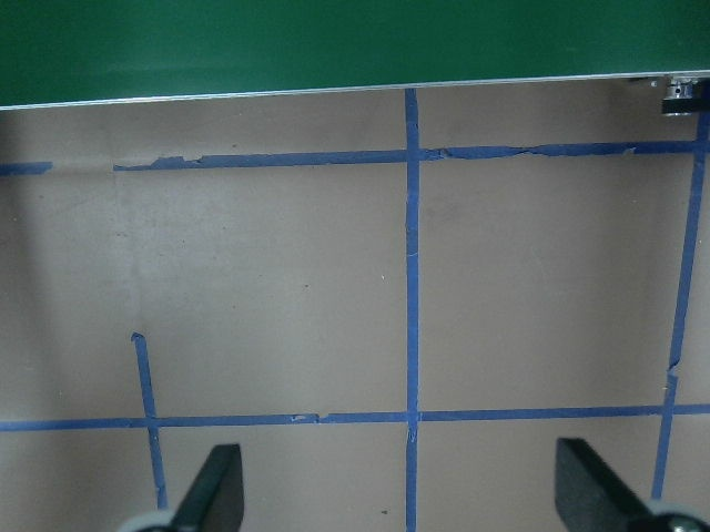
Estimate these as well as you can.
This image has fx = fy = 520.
Query: Give me the depth of the spot at pixel (435, 109).
Result: 41.7 cm
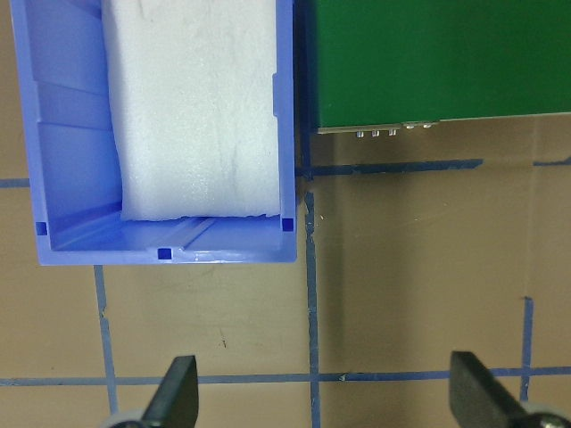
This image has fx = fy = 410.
Query: Give me the depth of the spot at pixel (475, 89).
Result: 35.1 cm
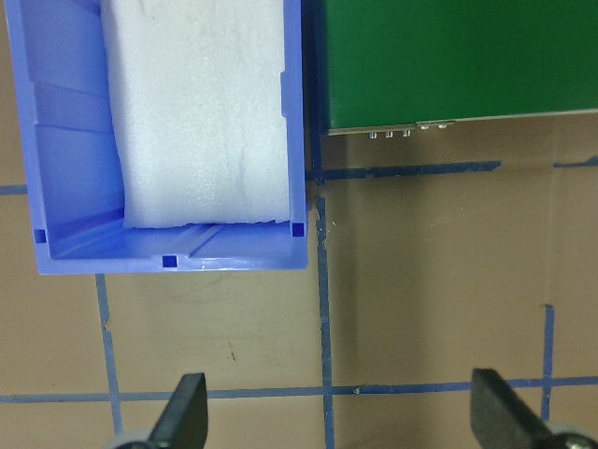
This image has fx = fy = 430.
Query: Give me the depth of the spot at pixel (345, 288).
Result: 46.1 cm
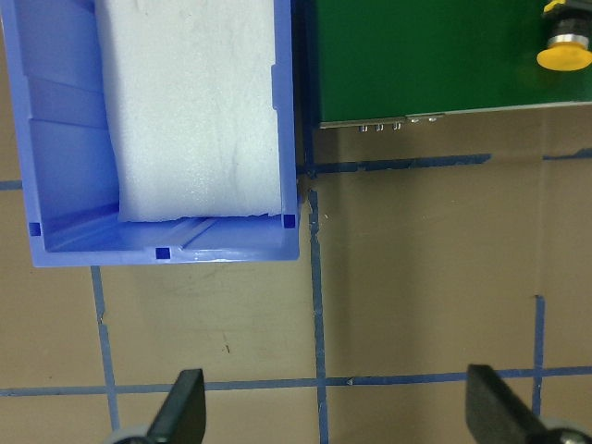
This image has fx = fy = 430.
Query: Give me the depth of the spot at pixel (310, 291).
Result: 46.4 cm
